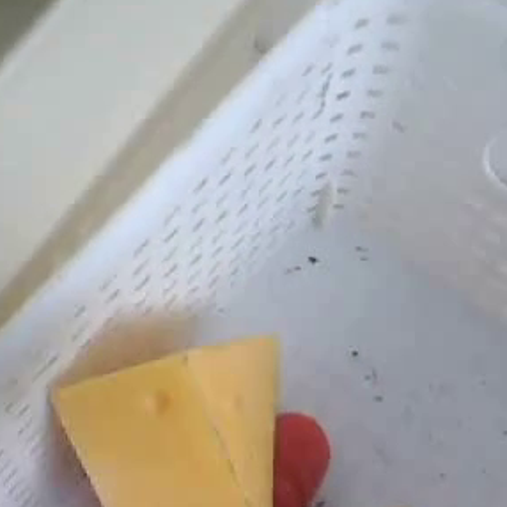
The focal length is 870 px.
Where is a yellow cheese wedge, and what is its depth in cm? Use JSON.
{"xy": [169, 433], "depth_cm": 18.7}
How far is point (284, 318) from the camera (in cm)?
25.6
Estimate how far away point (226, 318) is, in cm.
25.5
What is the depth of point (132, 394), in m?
0.18
